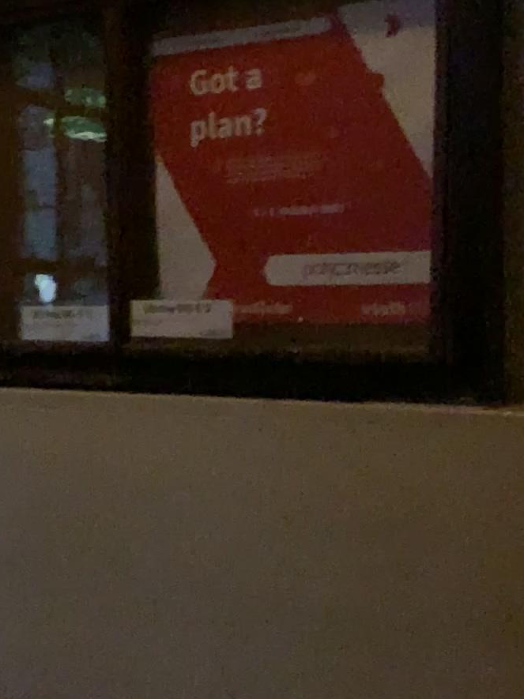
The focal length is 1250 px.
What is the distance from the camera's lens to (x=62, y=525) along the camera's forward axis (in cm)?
280

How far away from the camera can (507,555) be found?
231 centimetres

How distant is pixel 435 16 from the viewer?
2362 mm

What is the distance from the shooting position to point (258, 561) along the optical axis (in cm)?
257

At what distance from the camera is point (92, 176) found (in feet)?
9.19
